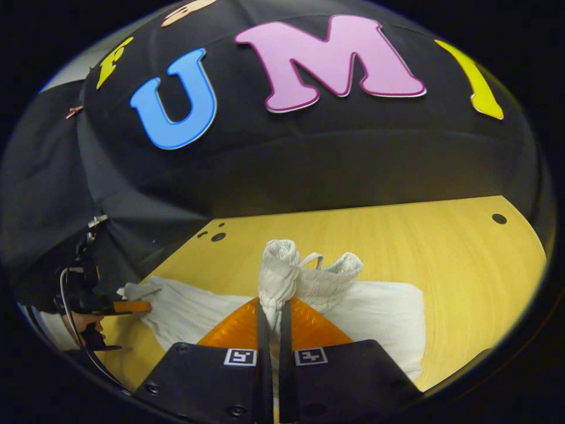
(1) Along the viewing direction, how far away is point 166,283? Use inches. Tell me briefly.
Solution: From the viewpoint of this photo, point 166,283 is 15.9 inches away.
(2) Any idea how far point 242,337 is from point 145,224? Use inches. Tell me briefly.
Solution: The Euclidean distance from point 242,337 to point 145,224 measures 32.4 inches.
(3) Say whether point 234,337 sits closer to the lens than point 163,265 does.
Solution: yep
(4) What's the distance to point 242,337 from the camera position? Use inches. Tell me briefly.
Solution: The range from the camera to point 242,337 is 3.0 inches.
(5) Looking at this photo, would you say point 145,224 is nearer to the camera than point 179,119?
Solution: nope
